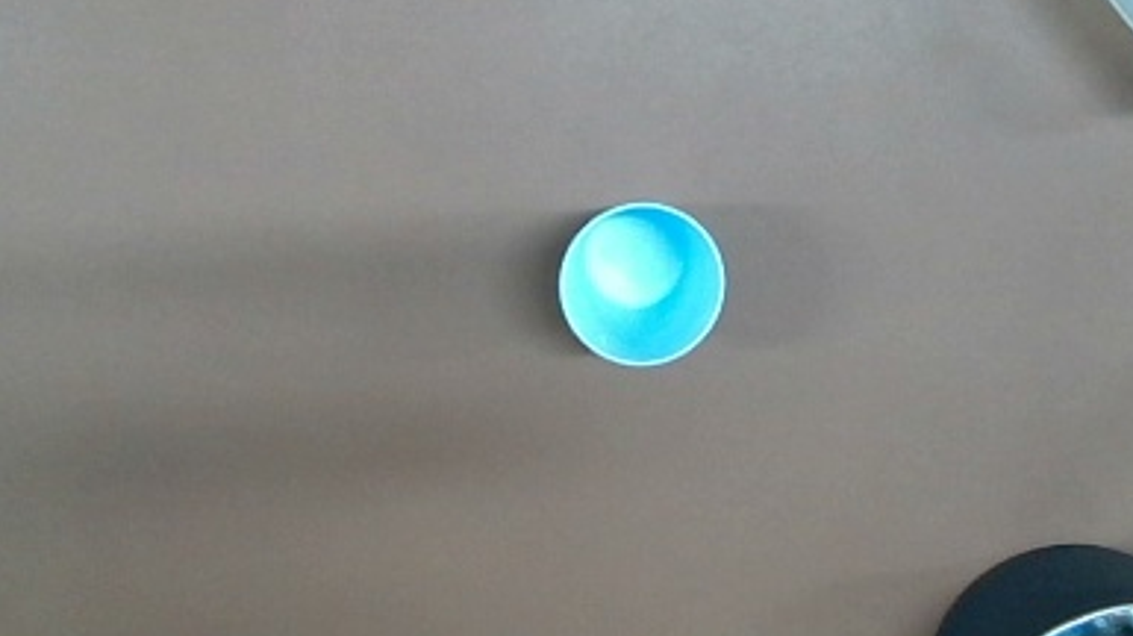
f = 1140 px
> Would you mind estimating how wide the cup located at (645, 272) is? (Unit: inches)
3.4 in.
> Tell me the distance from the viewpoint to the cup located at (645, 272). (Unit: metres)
0.609 m.
